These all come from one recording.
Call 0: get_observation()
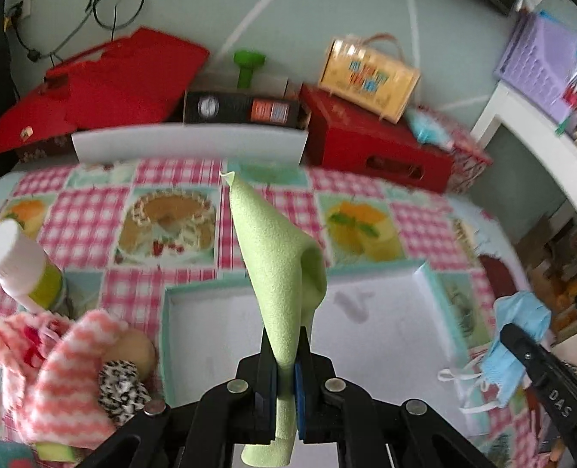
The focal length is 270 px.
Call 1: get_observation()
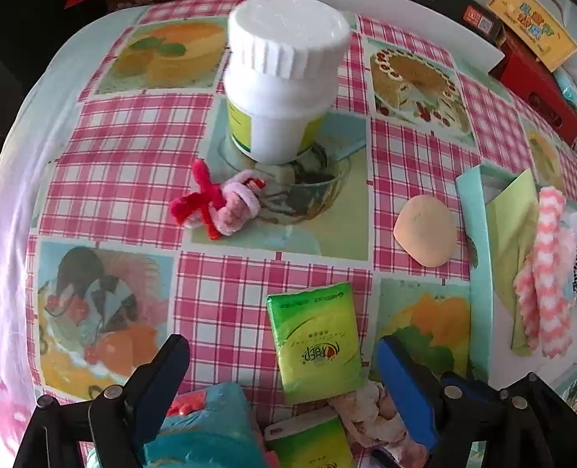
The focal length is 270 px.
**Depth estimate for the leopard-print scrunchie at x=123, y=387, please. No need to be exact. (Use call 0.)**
13 centimetres

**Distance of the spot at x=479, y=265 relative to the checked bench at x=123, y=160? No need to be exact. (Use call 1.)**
27 centimetres

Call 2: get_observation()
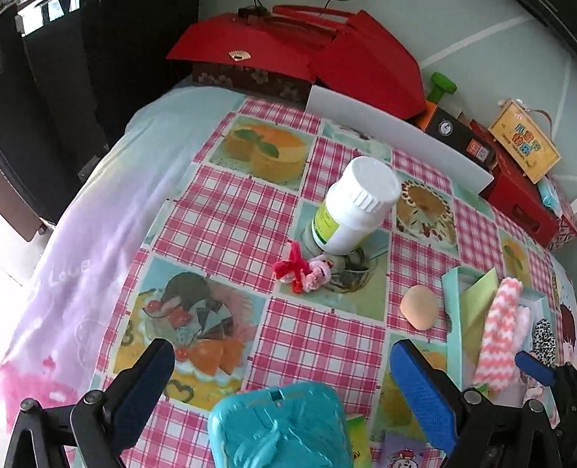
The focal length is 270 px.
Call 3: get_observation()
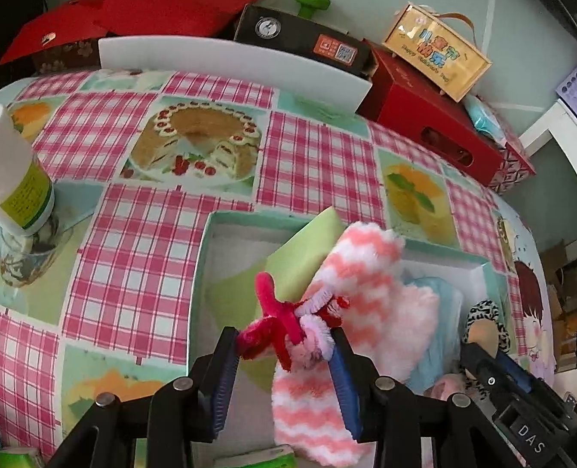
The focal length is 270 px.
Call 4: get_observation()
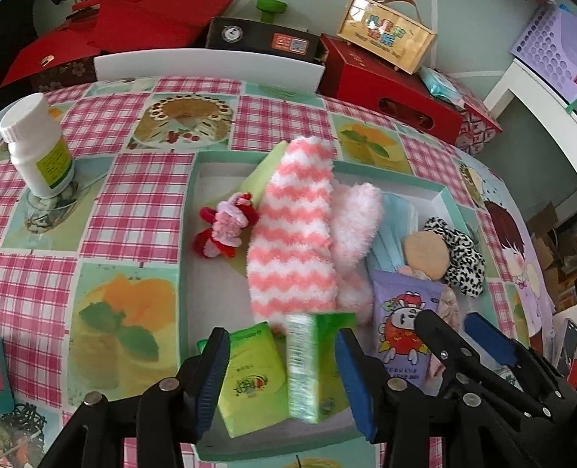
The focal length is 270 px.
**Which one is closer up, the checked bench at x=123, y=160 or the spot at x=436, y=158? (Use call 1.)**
the checked bench at x=123, y=160

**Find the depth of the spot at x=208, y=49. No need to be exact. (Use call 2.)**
41 centimetres

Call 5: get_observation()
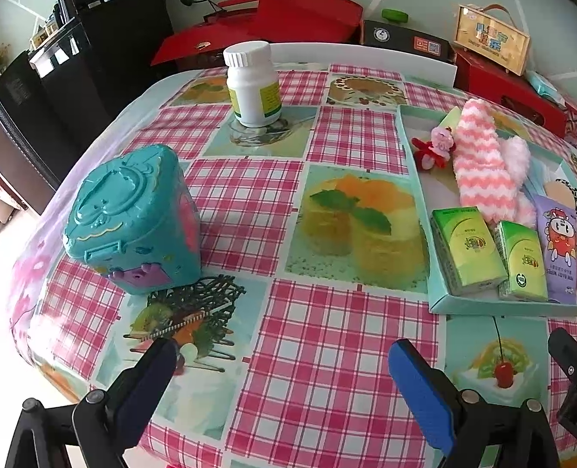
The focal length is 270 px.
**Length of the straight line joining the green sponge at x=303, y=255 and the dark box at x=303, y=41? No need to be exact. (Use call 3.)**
30 centimetres

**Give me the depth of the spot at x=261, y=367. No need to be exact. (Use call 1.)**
15 centimetres

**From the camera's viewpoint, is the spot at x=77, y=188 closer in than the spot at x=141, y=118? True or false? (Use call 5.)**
true

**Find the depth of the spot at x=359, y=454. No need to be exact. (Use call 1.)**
14 centimetres

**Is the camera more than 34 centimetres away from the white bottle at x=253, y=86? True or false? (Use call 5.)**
false

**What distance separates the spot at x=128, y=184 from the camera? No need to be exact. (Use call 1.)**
15 centimetres

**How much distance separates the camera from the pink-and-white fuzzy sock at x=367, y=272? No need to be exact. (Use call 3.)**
14 centimetres

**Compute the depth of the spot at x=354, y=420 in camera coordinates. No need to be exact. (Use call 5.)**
12 centimetres

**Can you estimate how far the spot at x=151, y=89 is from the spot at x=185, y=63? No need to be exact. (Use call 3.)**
9 centimetres

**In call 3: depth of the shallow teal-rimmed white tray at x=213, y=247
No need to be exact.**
17 centimetres

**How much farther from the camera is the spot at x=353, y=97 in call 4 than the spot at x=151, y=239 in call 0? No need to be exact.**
19 centimetres

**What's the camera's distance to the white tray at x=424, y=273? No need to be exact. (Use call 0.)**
29 centimetres

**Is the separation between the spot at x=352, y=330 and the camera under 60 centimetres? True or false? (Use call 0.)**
true

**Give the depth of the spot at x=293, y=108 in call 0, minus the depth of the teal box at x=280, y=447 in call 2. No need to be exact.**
28 centimetres

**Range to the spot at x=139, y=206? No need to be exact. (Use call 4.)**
20 centimetres

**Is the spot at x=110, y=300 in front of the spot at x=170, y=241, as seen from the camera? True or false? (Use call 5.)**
false

